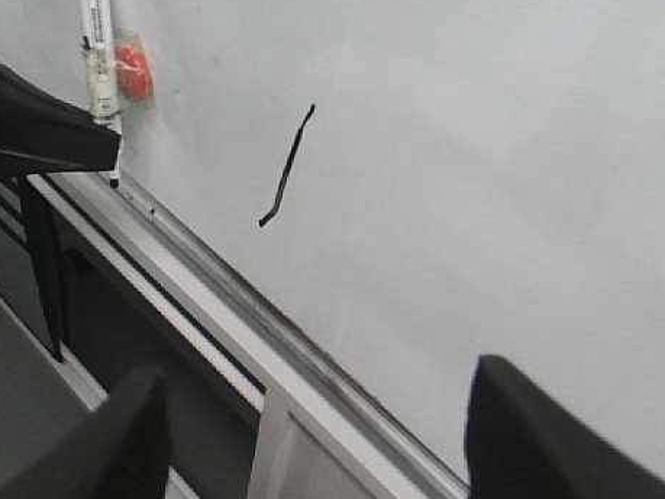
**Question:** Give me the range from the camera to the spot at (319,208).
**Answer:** ~32 centimeters

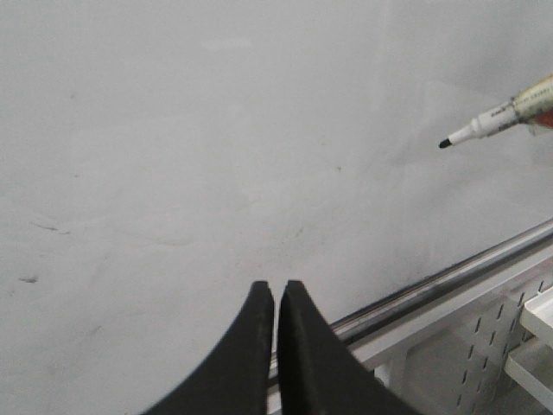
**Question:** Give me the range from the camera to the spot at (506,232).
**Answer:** ~42 centimeters

